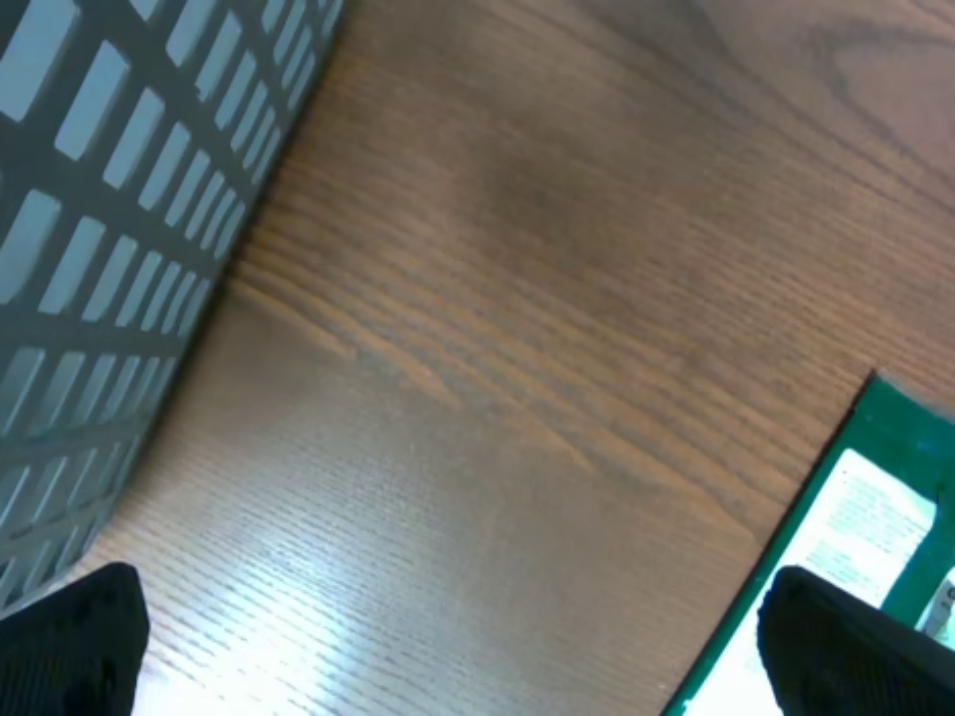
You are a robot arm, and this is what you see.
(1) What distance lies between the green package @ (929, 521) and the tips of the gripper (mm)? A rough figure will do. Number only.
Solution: 328
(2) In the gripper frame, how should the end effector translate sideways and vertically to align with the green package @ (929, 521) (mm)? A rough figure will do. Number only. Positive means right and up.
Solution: (235, -135)
